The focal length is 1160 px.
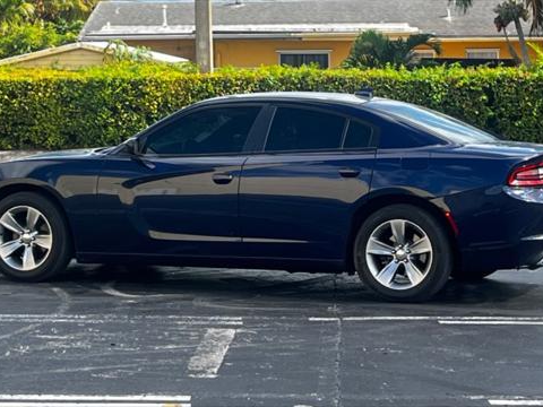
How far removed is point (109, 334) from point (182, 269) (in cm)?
259

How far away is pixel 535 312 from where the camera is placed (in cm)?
816

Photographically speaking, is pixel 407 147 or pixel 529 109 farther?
pixel 529 109

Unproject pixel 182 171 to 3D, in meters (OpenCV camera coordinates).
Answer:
(-0.67, -0.24, 8.78)

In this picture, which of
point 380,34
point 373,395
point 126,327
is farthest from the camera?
point 380,34

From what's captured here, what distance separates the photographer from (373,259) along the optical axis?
8.38 m

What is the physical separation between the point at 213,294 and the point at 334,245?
1.09m

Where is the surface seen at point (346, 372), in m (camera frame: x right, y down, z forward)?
(0.42, 0.95, 6.49)

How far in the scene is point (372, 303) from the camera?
8.46m

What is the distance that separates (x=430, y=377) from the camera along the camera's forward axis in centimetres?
641

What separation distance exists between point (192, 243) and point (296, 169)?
98cm

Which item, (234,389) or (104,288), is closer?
(234,389)

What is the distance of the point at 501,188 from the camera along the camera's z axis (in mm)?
8025

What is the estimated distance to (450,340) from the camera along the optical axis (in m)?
7.25

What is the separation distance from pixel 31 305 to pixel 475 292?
3.35 metres

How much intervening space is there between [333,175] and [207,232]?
3.46 feet

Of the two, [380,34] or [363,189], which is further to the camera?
[380,34]

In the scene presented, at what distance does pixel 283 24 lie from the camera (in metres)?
35.1

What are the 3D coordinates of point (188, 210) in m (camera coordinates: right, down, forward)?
(-0.62, 0.06, 8.72)

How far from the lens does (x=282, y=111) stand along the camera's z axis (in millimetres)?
8821

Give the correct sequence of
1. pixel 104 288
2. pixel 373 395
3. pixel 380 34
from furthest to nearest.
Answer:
pixel 380 34
pixel 104 288
pixel 373 395

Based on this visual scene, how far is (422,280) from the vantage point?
27.1 ft

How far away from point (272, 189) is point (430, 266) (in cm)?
129
